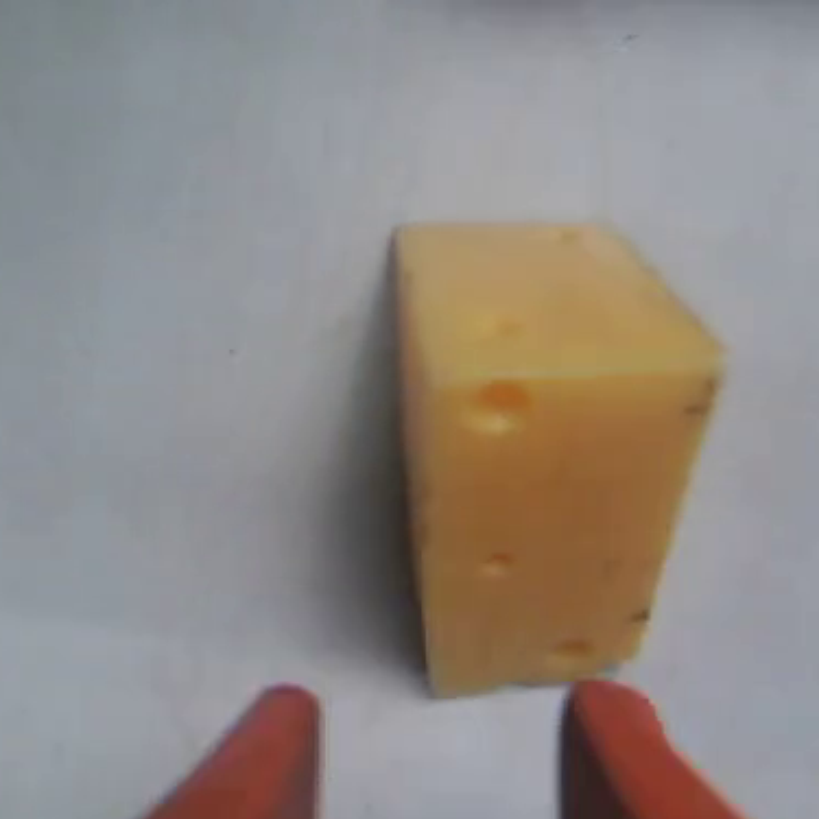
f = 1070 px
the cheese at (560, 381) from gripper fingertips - 1.7 inches
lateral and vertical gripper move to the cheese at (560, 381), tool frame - 0.5 inches to the right, 1.6 inches up
